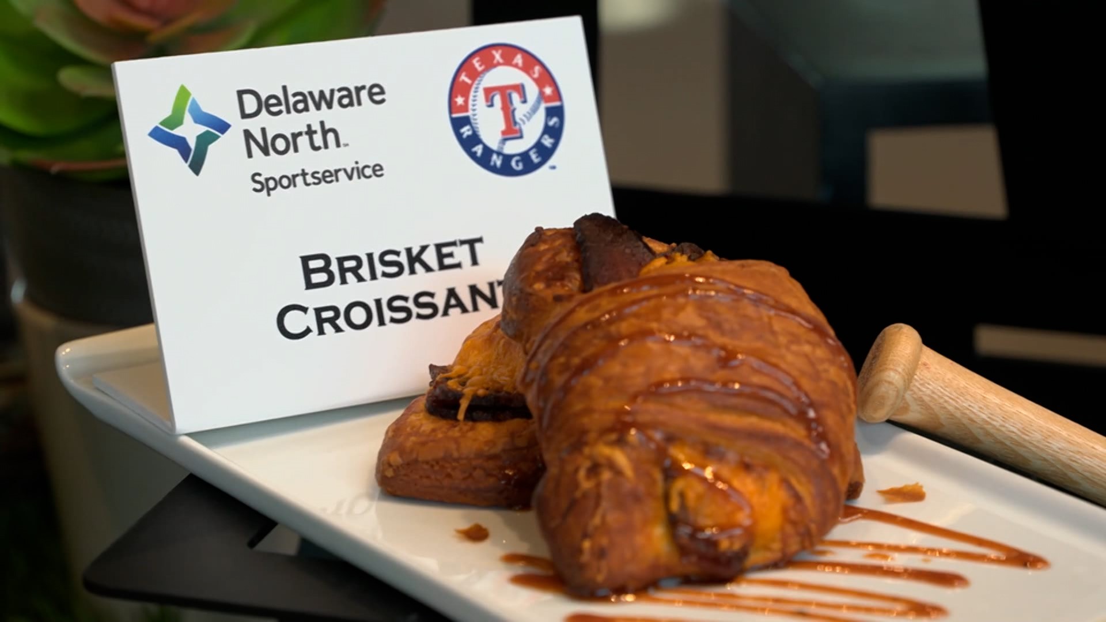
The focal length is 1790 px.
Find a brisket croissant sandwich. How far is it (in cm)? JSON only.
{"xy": [670, 408], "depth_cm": 53.6}
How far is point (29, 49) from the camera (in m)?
0.789
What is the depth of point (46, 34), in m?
0.778
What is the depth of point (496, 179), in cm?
72.0
